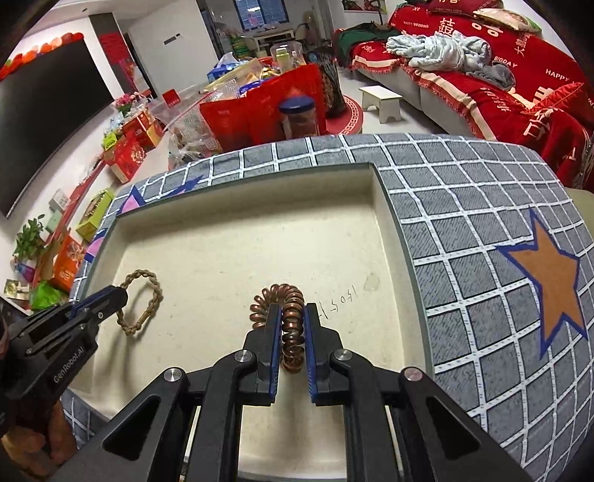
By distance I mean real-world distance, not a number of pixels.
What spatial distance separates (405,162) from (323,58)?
0.616 m

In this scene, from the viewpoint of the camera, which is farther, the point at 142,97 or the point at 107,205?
the point at 142,97

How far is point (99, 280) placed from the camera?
0.599ft

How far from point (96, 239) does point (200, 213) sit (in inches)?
8.86

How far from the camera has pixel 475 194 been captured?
0.181 m

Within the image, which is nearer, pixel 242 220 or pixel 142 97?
pixel 242 220

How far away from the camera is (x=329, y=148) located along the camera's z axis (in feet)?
0.837

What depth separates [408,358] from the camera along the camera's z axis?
0.113 m

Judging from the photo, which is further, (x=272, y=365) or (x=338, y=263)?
(x=338, y=263)

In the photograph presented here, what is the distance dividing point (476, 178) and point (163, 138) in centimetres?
269.1

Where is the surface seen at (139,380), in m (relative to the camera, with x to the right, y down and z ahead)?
(-0.129, 0.112, 0.130)

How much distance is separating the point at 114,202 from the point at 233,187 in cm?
28.9

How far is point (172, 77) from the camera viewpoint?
302.3 cm

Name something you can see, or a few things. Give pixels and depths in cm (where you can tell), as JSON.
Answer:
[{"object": "copper coil bracelet", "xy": [285, 316]}, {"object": "braided bracelet", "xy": [143, 305]}, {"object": "tray", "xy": [241, 230], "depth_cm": 20.1}]

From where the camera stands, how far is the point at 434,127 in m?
1.171

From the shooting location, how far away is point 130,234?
0.746 feet

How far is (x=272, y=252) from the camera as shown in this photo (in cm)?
18.1

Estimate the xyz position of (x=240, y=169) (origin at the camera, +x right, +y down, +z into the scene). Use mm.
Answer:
(-69, -89, 268)
